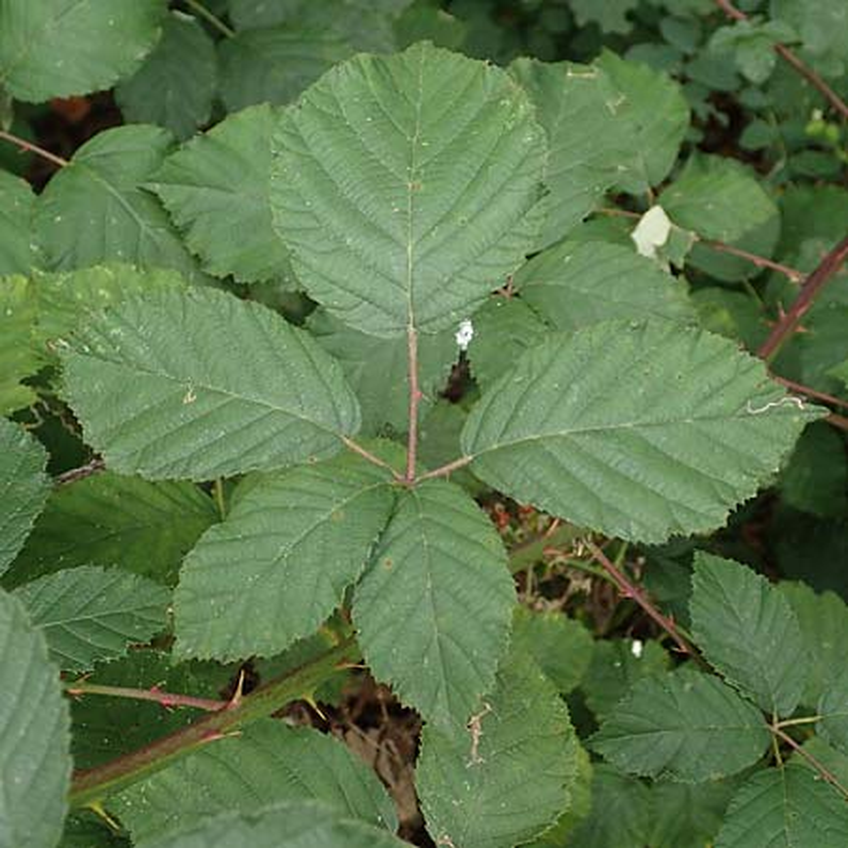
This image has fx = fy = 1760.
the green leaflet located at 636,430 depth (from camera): 46.1 cm
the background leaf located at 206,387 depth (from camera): 46.8 cm
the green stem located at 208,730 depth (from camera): 46.7 cm
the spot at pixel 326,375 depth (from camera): 47.2 cm
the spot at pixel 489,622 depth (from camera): 44.5 cm
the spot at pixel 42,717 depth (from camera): 39.0 cm
